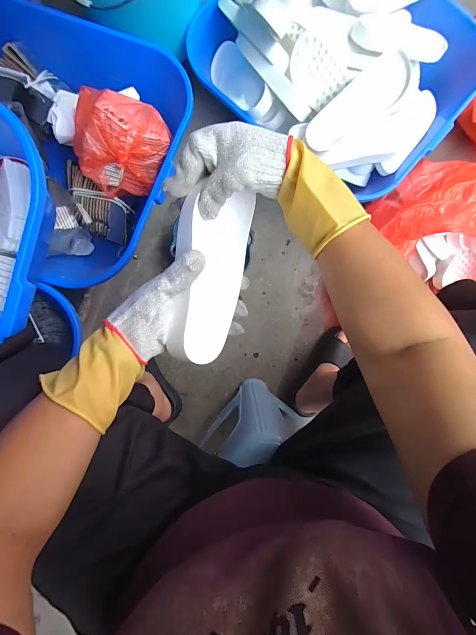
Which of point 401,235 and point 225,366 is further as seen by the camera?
point 225,366

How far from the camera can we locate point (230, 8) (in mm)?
687

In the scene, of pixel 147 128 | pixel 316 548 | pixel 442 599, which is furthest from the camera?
pixel 147 128

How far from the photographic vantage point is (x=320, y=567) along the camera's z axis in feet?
0.624

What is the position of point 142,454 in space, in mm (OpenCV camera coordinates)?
(-123, 176, 405)

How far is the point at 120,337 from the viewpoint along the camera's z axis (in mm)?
352

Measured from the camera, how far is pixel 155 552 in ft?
1.064

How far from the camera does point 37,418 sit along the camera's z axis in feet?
0.956

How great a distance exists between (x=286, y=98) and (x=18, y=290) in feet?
2.156

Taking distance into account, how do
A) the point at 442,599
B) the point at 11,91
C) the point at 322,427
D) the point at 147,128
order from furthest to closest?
the point at 11,91 > the point at 147,128 > the point at 322,427 > the point at 442,599

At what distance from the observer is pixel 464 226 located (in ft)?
2.226

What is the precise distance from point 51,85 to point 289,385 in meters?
0.918

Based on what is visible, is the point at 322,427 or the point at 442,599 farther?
the point at 322,427

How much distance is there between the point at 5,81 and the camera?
68.2 centimetres

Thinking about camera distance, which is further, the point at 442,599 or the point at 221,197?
the point at 221,197

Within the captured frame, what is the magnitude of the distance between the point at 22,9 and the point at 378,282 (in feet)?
3.074

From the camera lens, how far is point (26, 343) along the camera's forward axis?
1.504 ft

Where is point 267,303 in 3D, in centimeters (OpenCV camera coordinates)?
(7.9, -3.9, 85.8)

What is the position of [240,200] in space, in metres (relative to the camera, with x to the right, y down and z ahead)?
(0.004, -0.155, 0.418)

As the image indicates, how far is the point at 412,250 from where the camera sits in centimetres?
78.0

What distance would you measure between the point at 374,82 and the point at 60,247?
759mm

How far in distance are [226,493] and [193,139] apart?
1.288ft

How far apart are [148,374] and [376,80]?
0.799m
